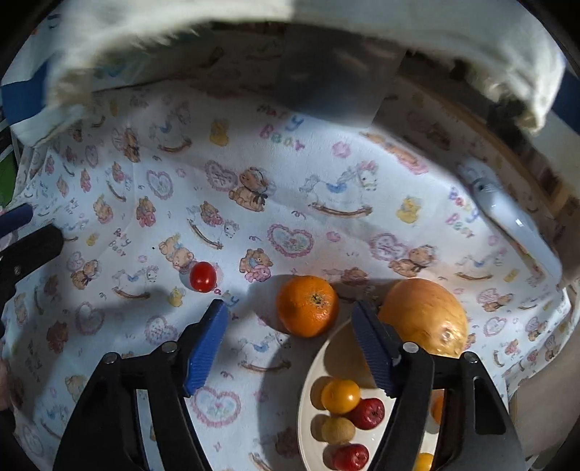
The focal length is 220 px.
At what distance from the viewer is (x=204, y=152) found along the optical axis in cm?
14.0

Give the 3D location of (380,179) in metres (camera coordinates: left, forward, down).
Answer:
(-0.054, 0.120, -0.038)

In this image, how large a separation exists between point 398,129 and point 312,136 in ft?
0.346

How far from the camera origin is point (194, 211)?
7.22 inches

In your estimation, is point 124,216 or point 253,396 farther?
point 124,216

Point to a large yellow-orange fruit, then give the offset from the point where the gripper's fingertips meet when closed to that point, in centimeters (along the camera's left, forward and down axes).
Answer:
[424, 315], offset (-8.0, -1.7, 0.6)

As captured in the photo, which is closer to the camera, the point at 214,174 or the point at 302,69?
the point at 302,69

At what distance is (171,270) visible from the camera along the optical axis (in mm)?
185

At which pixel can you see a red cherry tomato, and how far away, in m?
(203, 277), 0.172 m

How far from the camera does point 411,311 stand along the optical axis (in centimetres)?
11.7

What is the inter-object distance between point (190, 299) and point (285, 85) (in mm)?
179

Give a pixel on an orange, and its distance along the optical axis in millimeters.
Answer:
[308,304], 156 millimeters

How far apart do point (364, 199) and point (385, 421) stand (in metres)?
0.177

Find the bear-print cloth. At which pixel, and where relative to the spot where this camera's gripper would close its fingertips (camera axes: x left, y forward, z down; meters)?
[253, 163], offset (0.025, 0.006, -0.089)

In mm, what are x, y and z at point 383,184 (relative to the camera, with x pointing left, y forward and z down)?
(-56, 121, -36)

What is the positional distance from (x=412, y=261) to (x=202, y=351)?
0.149 meters

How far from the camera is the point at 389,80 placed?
110 mm

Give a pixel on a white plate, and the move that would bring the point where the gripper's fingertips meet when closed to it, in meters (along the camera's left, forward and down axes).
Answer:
(308, 384), offset (-0.011, -0.002, 0.057)

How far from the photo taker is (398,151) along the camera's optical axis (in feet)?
0.389

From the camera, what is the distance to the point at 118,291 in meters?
0.152

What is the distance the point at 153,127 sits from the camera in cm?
13.4
